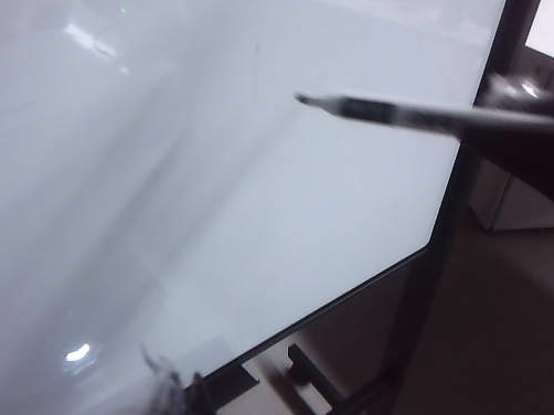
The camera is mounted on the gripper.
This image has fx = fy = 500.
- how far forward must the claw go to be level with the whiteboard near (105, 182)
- 0.225m
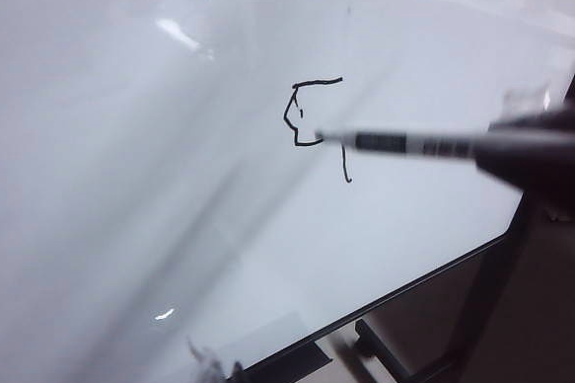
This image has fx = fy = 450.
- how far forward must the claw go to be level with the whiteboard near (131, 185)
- 0.178m
